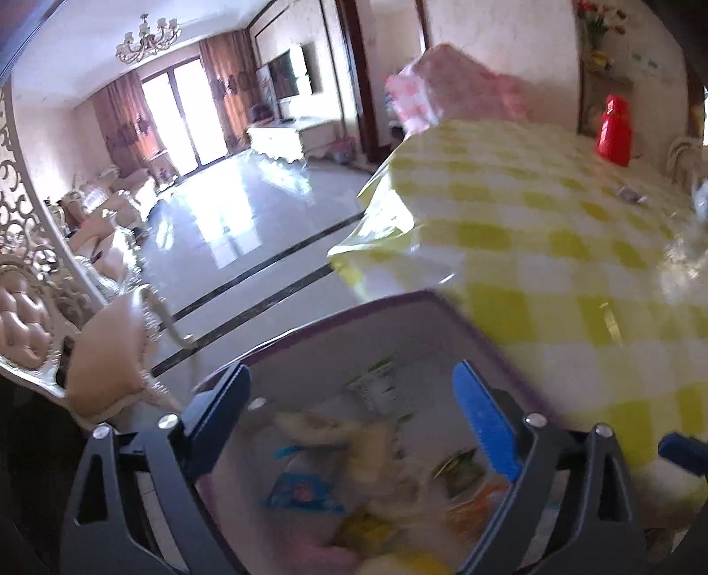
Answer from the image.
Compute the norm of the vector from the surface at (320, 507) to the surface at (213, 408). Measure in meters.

I get 0.183 m.

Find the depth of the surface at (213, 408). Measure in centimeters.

Looks like 7.5 cm.

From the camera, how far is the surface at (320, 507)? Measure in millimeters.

That's 181 mm.

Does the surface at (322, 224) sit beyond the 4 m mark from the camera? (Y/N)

N

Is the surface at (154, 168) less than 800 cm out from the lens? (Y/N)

Y

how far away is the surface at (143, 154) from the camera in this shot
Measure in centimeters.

It's 315.5 cm away.

